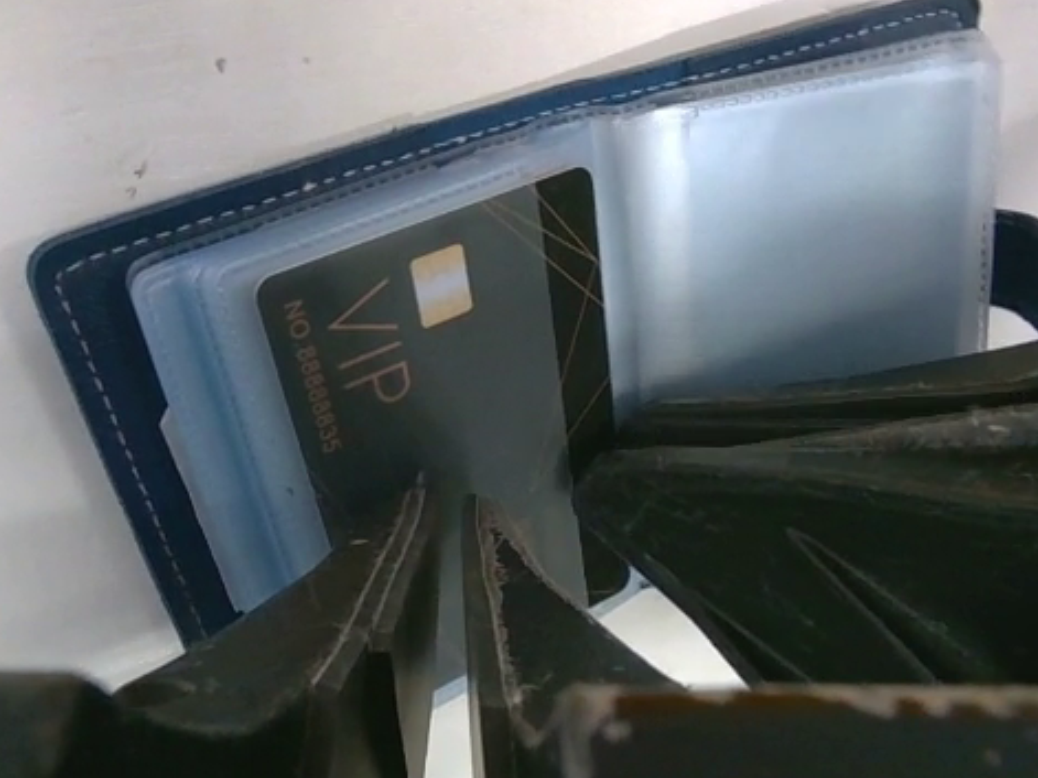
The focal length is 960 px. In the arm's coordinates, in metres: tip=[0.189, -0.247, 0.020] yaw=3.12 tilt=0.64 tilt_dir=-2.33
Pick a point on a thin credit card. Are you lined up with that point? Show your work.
Thin credit card: at (430, 327)
Where the gripper would land if it went straight down: (409, 470)
Offset right in the picture ~ -0.001 m
Offset up in the picture ~ 0.029 m
Picture right, in the arm's axes = (cos(yaw), sin(yaw)) = (cos(3.12), sin(3.12)) = (-1.000, 0.022)
Picture up, in the arm's axes = (-sin(yaw), cos(yaw)) = (-0.022, -1.000)
Move = offset right * picture right + offset up * picture up = -0.001 * (-1.000, 0.022) + 0.029 * (-0.022, -1.000) = (0.000, -0.029) m
New position = tip + move = (0.189, -0.247) + (0.000, -0.029) = (0.189, -0.276) m
Distance to move = sqrt(0.000**2 + (-0.029)**2) = 0.029 m
Lined up (within 0.02 m)? 0.029 >= 0.02, so no
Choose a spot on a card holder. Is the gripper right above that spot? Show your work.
Card holder: at (677, 128)
Where the gripper would land if it went straight down: (409, 470)
Offset right in the picture ~ 0.043 m
Offset up in the picture ~ 0.054 m
Picture right, in the arm's axes = (cos(yaw), sin(yaw)) = (cos(3.12), sin(3.12)) = (-1.000, 0.022)
Picture up, in the arm's axes = (-sin(yaw), cos(yaw)) = (-0.022, -1.000)
Move = offset right * picture right + offset up * picture up = 0.043 * (-1.000, 0.022) + 0.054 * (-0.022, -1.000) = (-0.044, -0.053) m
New position = tip + move = (0.189, -0.247) + (-0.044, -0.053) = (0.145, -0.300) m
Distance to move = sqrt((-0.044)**2 + (-0.053)**2) = 0.069 m
Lined up (within 0.02 m)? 0.069 >= 0.02, so no
